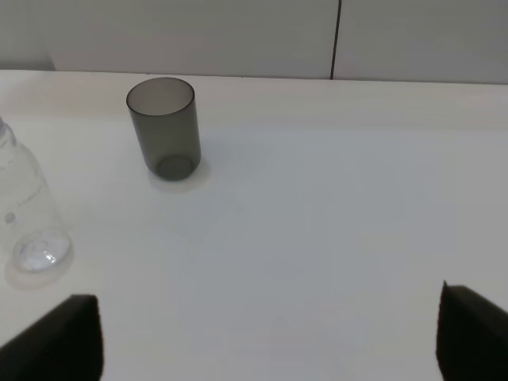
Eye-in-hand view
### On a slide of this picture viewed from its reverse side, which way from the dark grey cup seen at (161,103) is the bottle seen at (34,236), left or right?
right

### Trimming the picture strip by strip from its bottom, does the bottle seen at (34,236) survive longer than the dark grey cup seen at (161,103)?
no

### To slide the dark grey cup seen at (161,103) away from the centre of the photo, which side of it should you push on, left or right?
right

